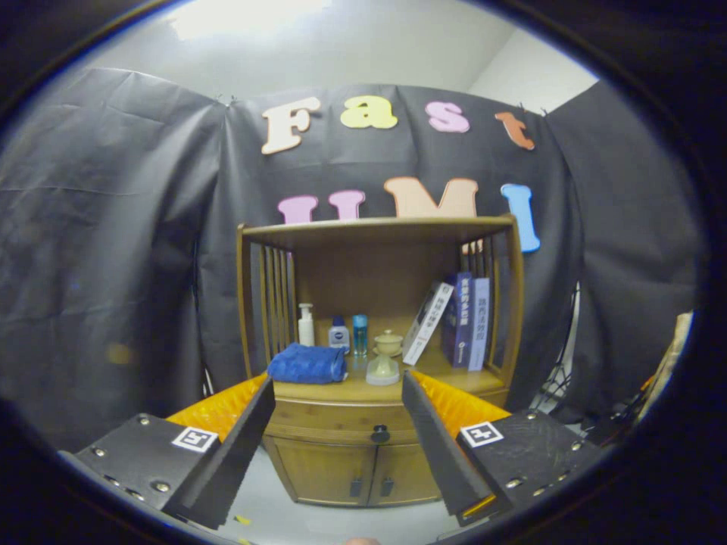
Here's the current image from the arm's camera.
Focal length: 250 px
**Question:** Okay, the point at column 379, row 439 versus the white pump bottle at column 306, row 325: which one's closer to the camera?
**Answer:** point at column 379, row 439

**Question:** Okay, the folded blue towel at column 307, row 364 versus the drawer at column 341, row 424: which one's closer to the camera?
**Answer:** drawer

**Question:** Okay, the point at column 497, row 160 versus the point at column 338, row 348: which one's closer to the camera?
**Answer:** point at column 338, row 348

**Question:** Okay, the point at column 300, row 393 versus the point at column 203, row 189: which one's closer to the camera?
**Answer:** point at column 300, row 393

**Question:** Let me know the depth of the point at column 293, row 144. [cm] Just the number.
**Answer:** 83.4

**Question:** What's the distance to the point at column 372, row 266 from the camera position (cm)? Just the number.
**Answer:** 75.8

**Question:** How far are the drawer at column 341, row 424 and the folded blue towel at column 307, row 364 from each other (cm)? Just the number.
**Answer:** 16.3

